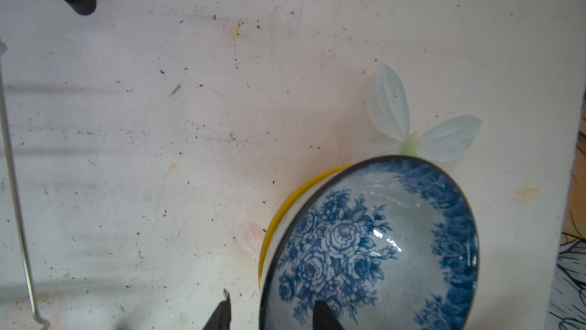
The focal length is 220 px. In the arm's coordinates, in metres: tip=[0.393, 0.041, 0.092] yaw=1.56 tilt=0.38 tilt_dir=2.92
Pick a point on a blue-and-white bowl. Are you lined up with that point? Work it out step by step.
Blue-and-white bowl: at (376, 249)
Spot straight below the gripper: (269, 313)
Gap right in the image ≈ 0.075 m
Gap up in the image ≈ 0.008 m
Image right, in the arm's axes = (cos(yaw), sin(yaw)) = (cos(1.56), sin(1.56)) = (0.011, 1.000)
Image up, in the arm's axes = (-sin(yaw), cos(yaw)) = (-1.000, 0.011)
Move = gap right × image right + gap up × image up = 0.075 × (0.011, 1.000) + 0.008 × (-1.000, 0.011) = (-0.007, 0.075) m
Goal = tip + move = (0.393, 0.041) + (-0.007, 0.075) = (0.386, 0.116) m
Length of the move = √((-0.007)² + 0.075²) = 0.075 m
Lined up (within 0.02 m)? 0.075 ≥ 0.02, so no
